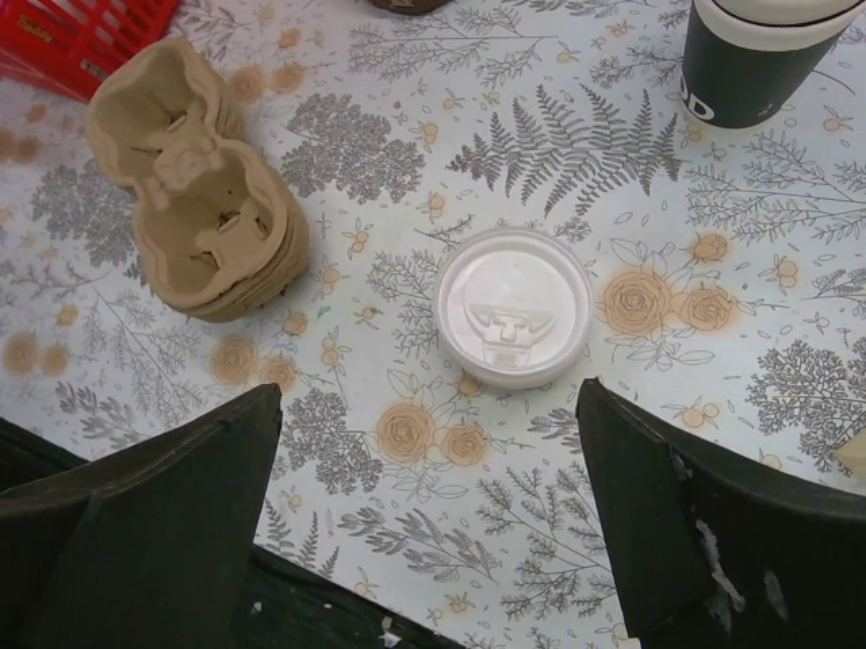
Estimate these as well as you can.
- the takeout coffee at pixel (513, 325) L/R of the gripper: Right
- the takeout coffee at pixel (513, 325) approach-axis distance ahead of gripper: 0.121 m
